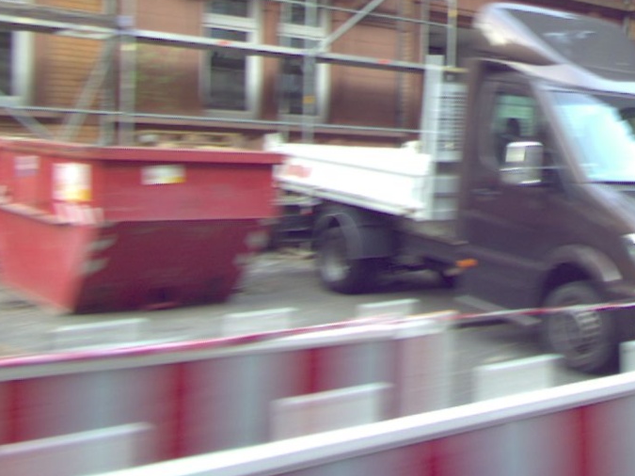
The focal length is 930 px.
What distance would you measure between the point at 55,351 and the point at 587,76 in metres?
4.54

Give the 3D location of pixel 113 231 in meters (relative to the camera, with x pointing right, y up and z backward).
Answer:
(-1.62, 0.06, -8.02)

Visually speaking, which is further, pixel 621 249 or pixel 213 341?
pixel 213 341

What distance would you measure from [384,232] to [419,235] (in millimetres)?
411

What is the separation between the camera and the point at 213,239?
8.66 metres

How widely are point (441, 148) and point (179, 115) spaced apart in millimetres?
4729

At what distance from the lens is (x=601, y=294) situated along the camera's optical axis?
6.73 meters

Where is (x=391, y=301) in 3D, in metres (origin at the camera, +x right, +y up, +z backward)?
(0.77, -0.62, -9.55)

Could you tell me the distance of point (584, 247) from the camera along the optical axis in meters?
6.85

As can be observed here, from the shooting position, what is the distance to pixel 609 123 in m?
8.78

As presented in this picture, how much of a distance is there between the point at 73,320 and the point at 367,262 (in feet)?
9.96

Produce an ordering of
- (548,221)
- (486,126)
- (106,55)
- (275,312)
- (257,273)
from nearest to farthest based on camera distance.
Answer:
1. (548,221)
2. (486,126)
3. (275,312)
4. (257,273)
5. (106,55)

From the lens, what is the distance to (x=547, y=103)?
732 centimetres

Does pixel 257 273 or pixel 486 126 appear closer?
pixel 486 126

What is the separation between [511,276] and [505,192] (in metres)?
0.67

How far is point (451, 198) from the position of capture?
864 cm

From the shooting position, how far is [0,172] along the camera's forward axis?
1006 cm

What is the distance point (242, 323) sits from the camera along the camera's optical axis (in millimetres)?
8224

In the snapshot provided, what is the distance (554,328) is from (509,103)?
189cm

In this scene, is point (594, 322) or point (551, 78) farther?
point (551, 78)

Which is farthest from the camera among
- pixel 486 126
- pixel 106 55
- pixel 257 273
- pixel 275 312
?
pixel 106 55

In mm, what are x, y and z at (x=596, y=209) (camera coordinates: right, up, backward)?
(2095, 202, -6797)

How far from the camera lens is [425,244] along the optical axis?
953cm
